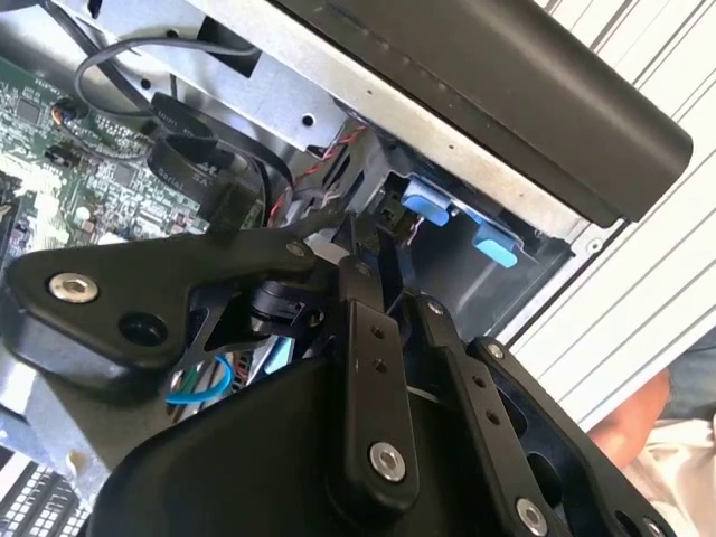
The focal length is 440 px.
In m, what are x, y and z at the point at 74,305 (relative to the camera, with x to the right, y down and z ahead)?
(-0.042, 0.006, 0.065)

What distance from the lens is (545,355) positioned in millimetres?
395

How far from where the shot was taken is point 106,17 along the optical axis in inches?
6.54

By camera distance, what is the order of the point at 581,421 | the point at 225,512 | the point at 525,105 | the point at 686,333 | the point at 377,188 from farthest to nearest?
the point at 581,421, the point at 686,333, the point at 377,188, the point at 525,105, the point at 225,512

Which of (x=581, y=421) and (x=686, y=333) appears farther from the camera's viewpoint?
(x=581, y=421)

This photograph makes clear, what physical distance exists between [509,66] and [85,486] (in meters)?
0.128

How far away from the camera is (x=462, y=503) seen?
0.071m

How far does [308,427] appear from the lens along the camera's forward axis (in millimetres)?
72

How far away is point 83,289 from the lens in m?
0.068

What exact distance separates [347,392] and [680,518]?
66.6 cm

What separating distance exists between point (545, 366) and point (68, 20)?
428mm

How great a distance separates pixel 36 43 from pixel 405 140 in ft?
0.820

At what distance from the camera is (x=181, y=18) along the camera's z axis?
0.167 meters

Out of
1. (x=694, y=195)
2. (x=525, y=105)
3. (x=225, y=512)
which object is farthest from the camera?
(x=694, y=195)

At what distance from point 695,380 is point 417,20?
75.4 cm

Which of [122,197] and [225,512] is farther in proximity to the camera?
[122,197]

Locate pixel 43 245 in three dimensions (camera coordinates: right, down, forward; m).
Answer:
(-0.213, -0.015, 0.296)

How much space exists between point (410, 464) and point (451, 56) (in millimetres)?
99

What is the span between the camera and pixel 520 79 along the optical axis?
0.118 metres

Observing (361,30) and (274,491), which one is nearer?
(274,491)

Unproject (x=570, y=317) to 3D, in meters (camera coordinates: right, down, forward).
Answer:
(0.181, 0.042, 0.376)

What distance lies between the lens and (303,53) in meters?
0.113

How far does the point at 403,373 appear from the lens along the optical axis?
0.085 metres
